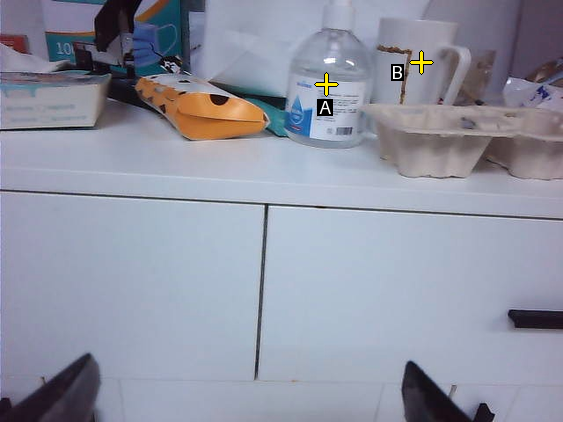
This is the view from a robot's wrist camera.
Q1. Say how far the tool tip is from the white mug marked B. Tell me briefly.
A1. About 15.9 inches.

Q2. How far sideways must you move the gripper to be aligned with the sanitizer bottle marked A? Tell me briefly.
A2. 1.5 inches to the right to line up with the sanitizer bottle marked A.

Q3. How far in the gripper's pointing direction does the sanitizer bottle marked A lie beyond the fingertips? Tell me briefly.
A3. Close to 12.3 inches.

